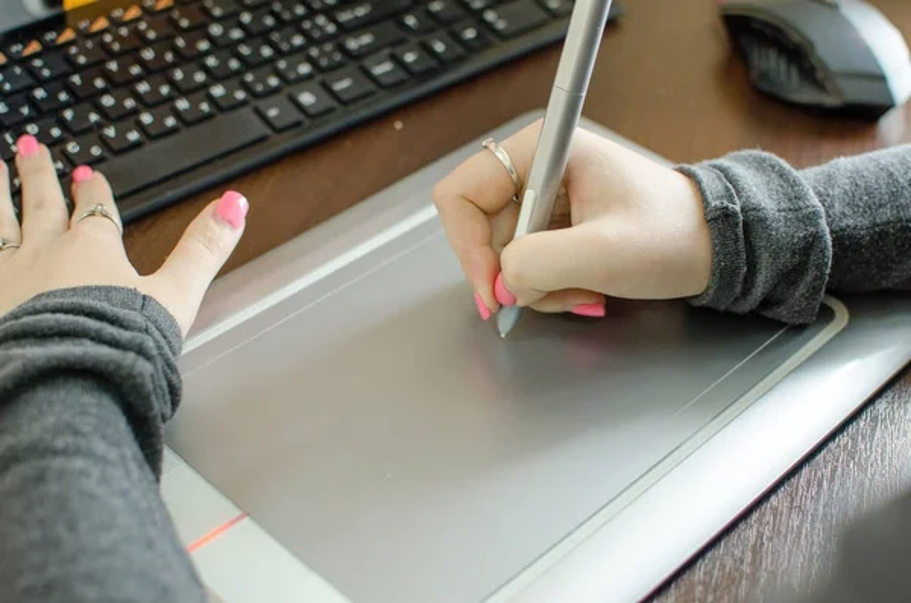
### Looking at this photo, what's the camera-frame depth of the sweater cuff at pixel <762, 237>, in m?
0.548 m

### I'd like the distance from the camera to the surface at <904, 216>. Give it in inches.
22.3 in

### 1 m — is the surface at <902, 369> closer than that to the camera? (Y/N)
Y

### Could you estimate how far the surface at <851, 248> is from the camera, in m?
0.563 m

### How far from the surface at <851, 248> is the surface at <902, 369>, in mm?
49 mm

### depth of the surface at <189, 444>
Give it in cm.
52.2 cm

